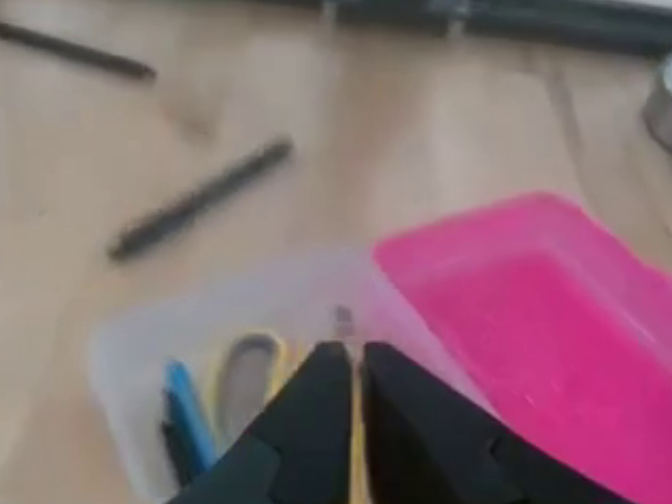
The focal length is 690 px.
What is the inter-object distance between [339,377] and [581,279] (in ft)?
1.03

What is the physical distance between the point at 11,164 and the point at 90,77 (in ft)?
0.35

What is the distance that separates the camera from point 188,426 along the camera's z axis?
273 mm

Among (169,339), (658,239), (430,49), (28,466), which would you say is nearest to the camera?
(28,466)

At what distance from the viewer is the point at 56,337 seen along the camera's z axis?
12.11 inches

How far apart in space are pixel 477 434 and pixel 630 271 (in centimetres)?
31.7

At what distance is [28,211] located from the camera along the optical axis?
1.193ft

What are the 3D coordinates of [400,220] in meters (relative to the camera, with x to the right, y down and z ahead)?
(0.037, -0.018, 0.407)

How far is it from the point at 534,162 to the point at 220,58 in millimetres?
238

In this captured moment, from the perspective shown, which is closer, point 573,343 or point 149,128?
point 573,343

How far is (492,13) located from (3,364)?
482 mm

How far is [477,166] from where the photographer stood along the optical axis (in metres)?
0.46

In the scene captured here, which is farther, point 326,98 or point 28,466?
point 326,98

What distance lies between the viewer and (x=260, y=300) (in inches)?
12.45

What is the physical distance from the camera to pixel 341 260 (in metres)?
0.32

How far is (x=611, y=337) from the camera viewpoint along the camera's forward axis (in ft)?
1.17

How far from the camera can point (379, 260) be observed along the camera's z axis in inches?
13.44

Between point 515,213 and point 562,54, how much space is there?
277 millimetres

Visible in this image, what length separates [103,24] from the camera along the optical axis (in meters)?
0.53

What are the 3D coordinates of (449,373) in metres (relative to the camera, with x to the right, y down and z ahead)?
(0.046, 0.050, 0.285)

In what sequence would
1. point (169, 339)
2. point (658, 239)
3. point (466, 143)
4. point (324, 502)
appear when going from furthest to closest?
point (466, 143) > point (658, 239) > point (169, 339) > point (324, 502)

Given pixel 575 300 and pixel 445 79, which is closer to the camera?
pixel 575 300

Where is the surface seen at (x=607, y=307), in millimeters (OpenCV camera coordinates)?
(140, 29, 367)
